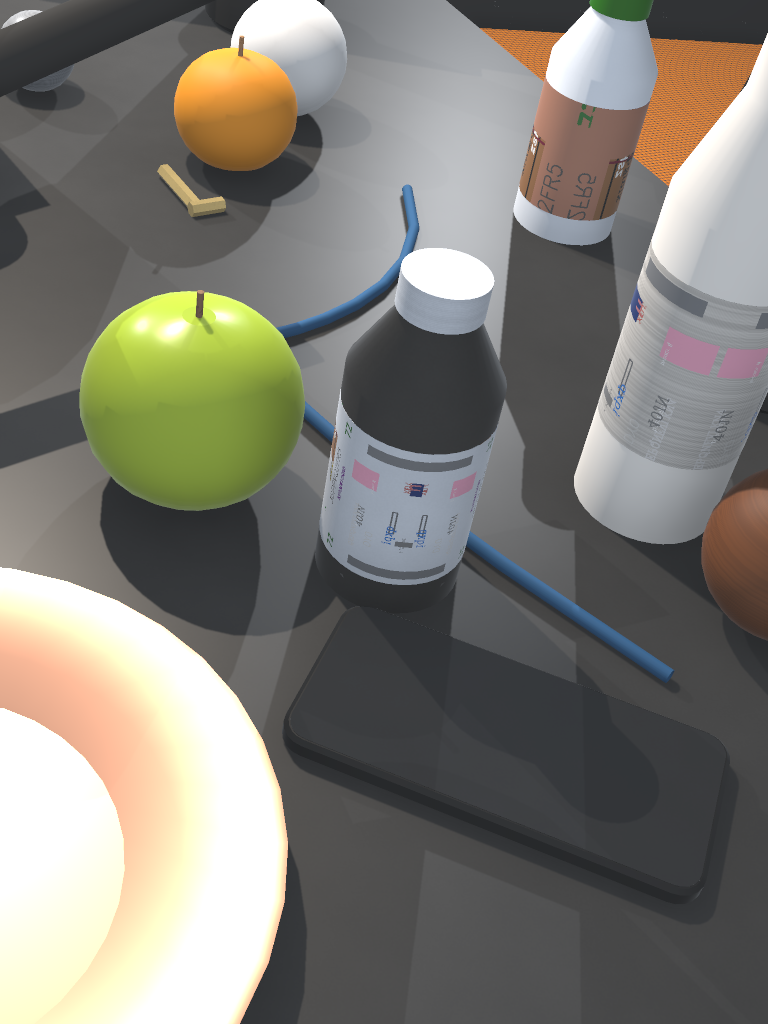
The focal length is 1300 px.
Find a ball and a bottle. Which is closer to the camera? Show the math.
Ball: pixel (298, 46), depth ≈ 71.0 cm
Bottle: pixel (412, 438), depth ≈ 42.1 cm
Depths: 42.1 < 71.0
Closer to the camera: bottle
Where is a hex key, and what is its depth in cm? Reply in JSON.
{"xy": [189, 196], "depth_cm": 66.1}
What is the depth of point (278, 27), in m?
0.709
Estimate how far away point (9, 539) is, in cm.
47.4
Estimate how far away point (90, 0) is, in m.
0.509
